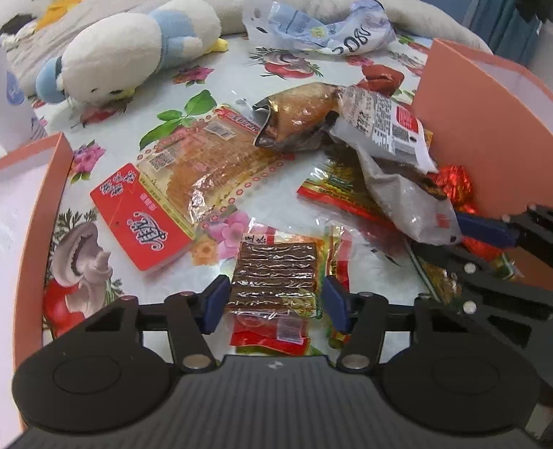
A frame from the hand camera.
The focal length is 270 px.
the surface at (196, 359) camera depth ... 61 mm
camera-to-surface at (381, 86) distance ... 262 mm
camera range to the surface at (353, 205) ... 199 mm
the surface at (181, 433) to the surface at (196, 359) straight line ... 25 mm
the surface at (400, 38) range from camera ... 473 mm
